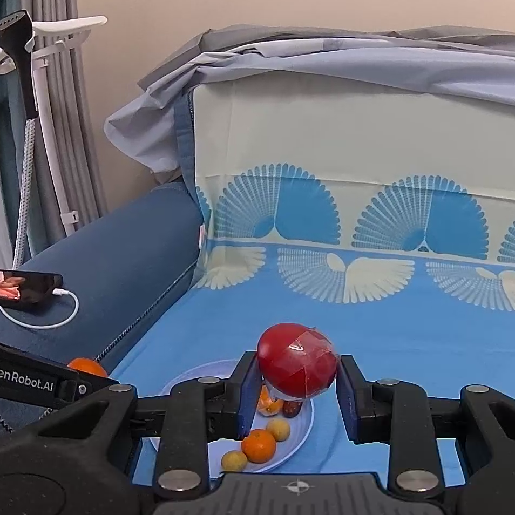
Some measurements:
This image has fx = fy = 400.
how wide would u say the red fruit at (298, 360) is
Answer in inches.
about 1.1 inches
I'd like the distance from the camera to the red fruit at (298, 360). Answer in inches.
about 5.1 inches
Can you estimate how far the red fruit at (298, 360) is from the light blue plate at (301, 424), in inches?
about 14.0 inches
